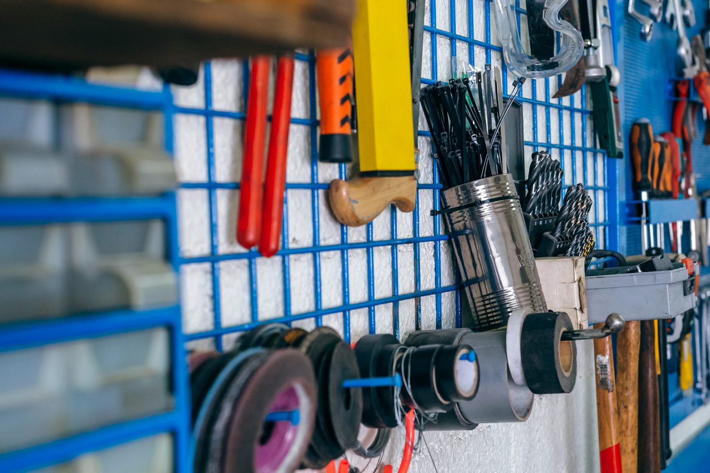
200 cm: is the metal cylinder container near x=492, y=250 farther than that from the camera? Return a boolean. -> False
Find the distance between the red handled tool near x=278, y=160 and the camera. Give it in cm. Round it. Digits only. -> 86
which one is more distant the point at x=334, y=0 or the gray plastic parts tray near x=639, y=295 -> gray plastic parts tray near x=639, y=295
